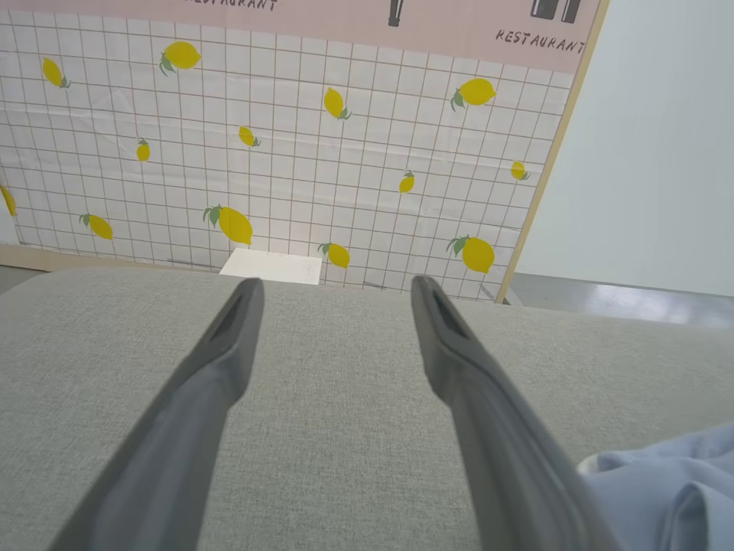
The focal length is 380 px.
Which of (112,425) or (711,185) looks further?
(711,185)

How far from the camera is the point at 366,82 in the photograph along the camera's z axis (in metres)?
0.719

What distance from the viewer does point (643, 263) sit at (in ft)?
3.772

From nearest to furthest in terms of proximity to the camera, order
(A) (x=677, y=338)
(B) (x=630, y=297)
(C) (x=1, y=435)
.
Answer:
(C) (x=1, y=435) < (A) (x=677, y=338) < (B) (x=630, y=297)

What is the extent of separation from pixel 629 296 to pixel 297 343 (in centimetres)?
125.5

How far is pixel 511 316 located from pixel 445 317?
0.346 meters

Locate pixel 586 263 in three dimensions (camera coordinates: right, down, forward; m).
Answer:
(0.632, -0.036, 1.139)

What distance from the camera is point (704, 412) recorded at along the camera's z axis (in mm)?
310

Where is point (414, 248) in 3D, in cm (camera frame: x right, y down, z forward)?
(11.2, -6.7, 90.4)

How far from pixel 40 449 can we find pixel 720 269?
5.202ft

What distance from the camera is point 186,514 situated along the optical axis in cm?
5.9

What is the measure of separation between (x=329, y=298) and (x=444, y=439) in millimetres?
186

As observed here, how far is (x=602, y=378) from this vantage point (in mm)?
329

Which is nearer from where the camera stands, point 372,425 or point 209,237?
point 372,425

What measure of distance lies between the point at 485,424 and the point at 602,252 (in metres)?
1.241

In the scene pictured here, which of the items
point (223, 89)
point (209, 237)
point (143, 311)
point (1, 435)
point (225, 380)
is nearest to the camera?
point (225, 380)

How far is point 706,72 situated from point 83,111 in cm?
141.3

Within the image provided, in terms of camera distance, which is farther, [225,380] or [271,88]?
[271,88]

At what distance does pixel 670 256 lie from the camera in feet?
3.753

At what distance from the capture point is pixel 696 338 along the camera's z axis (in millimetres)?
433

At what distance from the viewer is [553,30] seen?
0.701 m

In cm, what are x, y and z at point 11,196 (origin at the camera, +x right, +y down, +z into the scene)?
(-86.7, -19.3, 78.5)

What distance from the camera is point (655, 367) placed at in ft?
1.177
